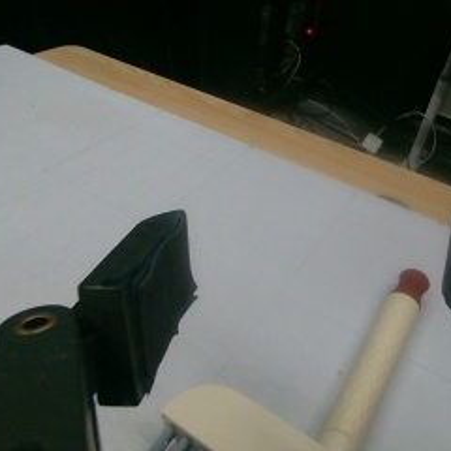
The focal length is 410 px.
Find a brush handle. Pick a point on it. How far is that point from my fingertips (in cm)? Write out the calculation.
Where the fingertips would meet: pixel (317, 256), depth ≈ 11.2 cm
Brush handle: pixel (344, 427), depth ≈ 20.4 cm
Forward = object depth − fingertip depth = 20.4 − 11.2 = 9.2 cm
Right of the fingertips ≈ 2.2 cm
Down from the fingertips ≈ 9.3 cm
Straight-line distance = √(forward² + right² + down²) = √(9.2² + 2.2² + 9.3²) = 13.3 cm
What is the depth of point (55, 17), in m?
1.085
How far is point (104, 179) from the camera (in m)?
0.355
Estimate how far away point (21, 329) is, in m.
0.066
